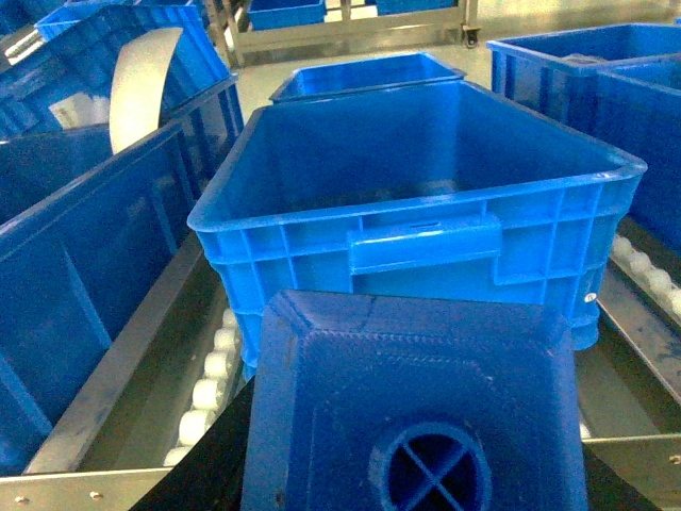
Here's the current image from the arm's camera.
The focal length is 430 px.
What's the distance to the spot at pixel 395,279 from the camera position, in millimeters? 314 mm or so.
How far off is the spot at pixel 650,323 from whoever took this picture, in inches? 14.2 in.
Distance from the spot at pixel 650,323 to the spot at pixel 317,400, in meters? Roughly 0.398 m in a straight line.
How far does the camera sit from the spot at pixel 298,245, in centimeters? It's roughly 29.0 cm from the lens.
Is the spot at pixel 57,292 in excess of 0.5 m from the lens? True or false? false
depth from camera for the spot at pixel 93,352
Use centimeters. Looks like 40.9 cm.
